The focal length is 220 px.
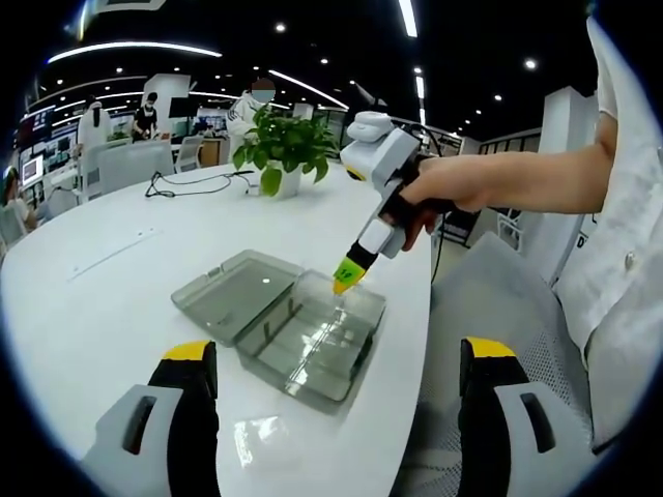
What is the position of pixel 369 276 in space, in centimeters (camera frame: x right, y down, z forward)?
(6.0, 5.4, 39.4)

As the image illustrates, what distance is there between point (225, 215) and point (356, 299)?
417 millimetres

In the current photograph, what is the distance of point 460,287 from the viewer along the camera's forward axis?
1.037ft

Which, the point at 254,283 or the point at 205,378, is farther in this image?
the point at 254,283

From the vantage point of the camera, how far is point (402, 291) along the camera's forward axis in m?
0.371

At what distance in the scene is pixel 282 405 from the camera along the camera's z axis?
0.544ft

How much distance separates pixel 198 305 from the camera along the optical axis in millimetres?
219

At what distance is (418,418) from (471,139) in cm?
641.0

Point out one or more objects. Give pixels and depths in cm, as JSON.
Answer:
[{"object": "plant", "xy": [282, 149], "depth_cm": 59.8}]

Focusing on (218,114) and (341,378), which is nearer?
(341,378)

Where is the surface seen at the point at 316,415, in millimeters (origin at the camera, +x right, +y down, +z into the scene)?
(-19, 161, 163)

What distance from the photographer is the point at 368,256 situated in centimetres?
20.6

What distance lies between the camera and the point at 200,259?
336 millimetres

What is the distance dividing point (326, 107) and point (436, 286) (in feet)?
19.379

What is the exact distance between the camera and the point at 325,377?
205mm

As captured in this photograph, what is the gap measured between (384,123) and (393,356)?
0.267 meters

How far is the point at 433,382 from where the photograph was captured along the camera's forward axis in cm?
21.4

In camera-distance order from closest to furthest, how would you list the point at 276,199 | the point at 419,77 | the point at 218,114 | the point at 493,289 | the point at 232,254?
the point at 493,289 → the point at 232,254 → the point at 276,199 → the point at 419,77 → the point at 218,114
